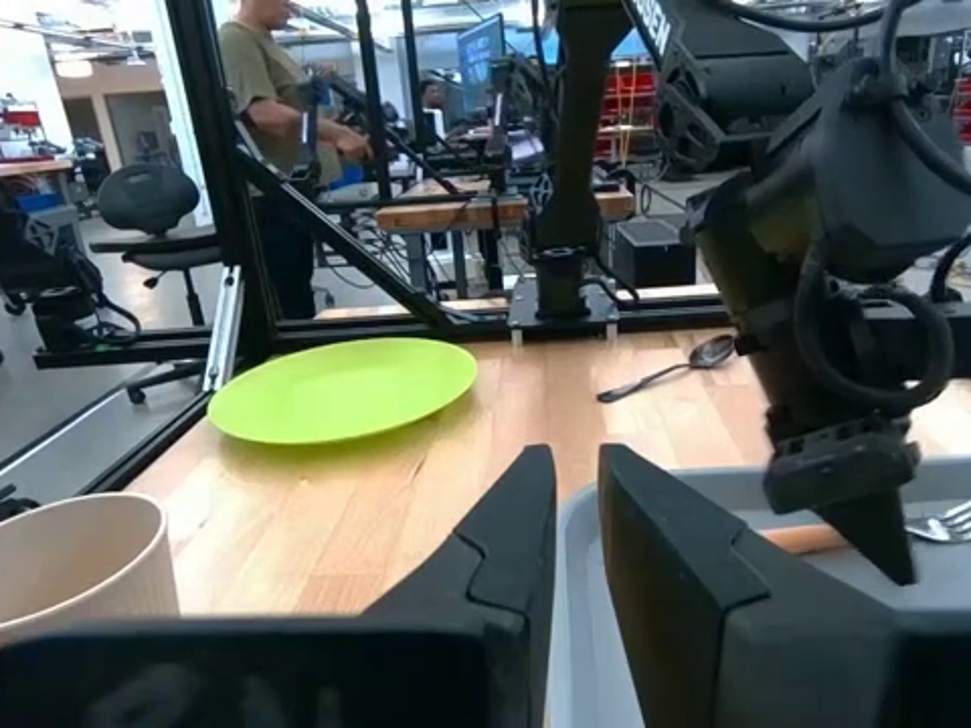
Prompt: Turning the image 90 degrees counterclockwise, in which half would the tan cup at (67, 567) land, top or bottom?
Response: bottom

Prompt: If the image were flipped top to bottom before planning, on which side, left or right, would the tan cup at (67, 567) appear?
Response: left

